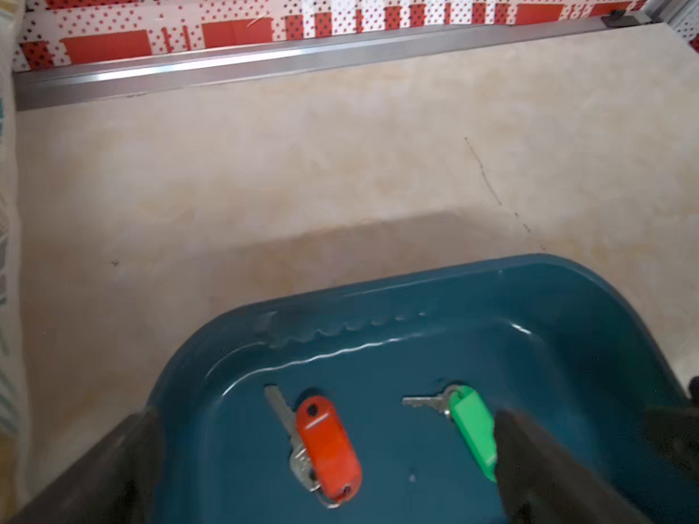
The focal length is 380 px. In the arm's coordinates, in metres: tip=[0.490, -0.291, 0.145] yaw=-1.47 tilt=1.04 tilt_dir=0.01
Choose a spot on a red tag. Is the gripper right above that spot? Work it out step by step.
Red tag: at (327, 454)
Going straight down, the gripper lands at: (289, 454)
Gap right in the picture ≈ 0.020 m
Gap up in the picture ≈ 0.000 m
Picture right, in the arm's axes = (cos(yaw), sin(yaw)) = (cos(-1.47), sin(-1.47)) = (0.101, -0.995)
Picture up, in the arm's axes = (-sin(yaw), cos(yaw)) = (0.995, 0.101)
Move = gap right × picture right + gap up × picture up = 0.020 × (0.101, -0.995) + 0.000 × (0.995, 0.101) = (0.002, -0.020) m
New position = tip + move = (0.490, -0.291) + (0.002, -0.020) = (0.492, -0.311) m
Distance to move = √(0.002² + (-0.020)²) = 0.02010 m
Lined up (within 0.02 m)? 0.02010 ≥ 0.02, so no
